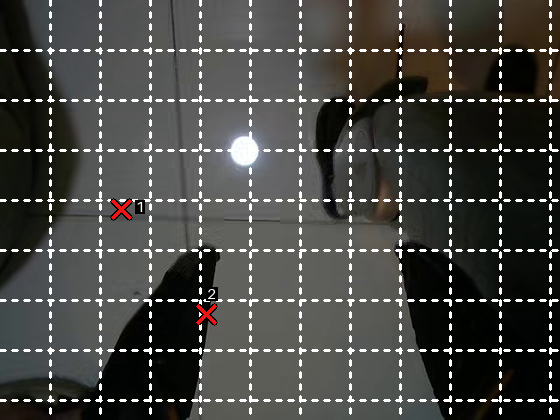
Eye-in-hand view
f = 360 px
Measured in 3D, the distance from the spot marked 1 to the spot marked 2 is 56.4 centimetres.
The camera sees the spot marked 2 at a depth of 9.4 centimetres.
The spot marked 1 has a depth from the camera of 59.8 centimetres.
